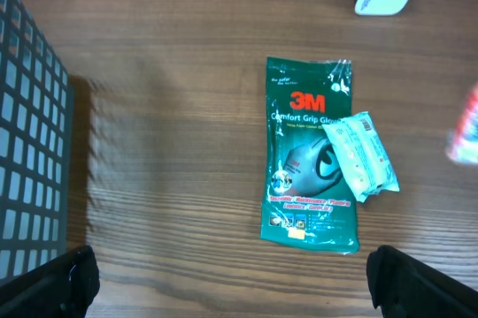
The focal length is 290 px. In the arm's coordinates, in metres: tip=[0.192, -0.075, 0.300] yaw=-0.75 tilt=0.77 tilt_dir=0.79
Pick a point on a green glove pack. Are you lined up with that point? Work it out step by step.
Green glove pack: pixel (308, 201)
Spot straight below the gripper: (228, 255)
Error right in the picture: about 0.110 m
Error up in the picture: about 0.073 m
Picture right, in the arm's axes = (cos(yaw), sin(yaw)) = (cos(-0.75), sin(-0.75)) = (0.732, -0.682)
Picture up, in the arm's axes = (-sin(yaw), cos(yaw)) = (0.682, 0.732)
Move = error right * picture right + error up * picture up = 0.110 * (0.732, -0.682) + 0.073 * (0.682, 0.732) = (0.130, -0.022) m
Target = tip + move = (0.192, -0.075) + (0.130, -0.022) = (0.322, -0.097) m
Length of the move = sqrt(0.130^2 + (-0.022)^2) = 0.132 m
Lined up (within 0.02 m)? 0.132 >= 0.02, so no
